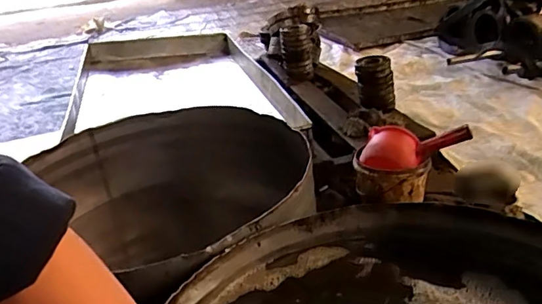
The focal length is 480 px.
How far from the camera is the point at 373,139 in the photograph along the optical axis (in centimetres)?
118.0

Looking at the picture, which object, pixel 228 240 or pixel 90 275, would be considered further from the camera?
pixel 228 240

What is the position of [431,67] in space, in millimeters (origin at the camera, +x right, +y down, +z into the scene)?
(729, -383, 2195)

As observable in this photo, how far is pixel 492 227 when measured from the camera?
2.087 feet

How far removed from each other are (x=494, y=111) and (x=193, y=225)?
126.4 cm

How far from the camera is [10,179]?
0.321m

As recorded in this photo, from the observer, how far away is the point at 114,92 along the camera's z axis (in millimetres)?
2393

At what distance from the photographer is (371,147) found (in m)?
1.163

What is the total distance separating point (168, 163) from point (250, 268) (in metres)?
0.567

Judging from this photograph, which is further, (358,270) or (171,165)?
(171,165)

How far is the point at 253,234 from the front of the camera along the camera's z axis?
68.5 cm

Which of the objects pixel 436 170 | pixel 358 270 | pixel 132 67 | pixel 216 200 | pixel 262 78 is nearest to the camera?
pixel 358 270

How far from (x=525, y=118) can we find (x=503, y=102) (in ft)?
0.643

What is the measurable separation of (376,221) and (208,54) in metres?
2.063

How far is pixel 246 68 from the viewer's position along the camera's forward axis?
2192 mm

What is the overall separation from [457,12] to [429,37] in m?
0.188

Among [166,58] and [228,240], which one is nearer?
[228,240]

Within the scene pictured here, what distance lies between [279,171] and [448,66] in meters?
1.392

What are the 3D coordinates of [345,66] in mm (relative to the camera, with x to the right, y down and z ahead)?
(405, -465, 2625)

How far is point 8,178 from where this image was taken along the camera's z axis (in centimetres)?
32.0

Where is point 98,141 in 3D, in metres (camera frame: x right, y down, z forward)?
(-0.403, -0.025, 1.129)

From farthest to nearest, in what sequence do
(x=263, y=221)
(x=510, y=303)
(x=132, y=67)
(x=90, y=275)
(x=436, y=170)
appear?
(x=132, y=67) → (x=436, y=170) → (x=263, y=221) → (x=510, y=303) → (x=90, y=275)

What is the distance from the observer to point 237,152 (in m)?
1.128
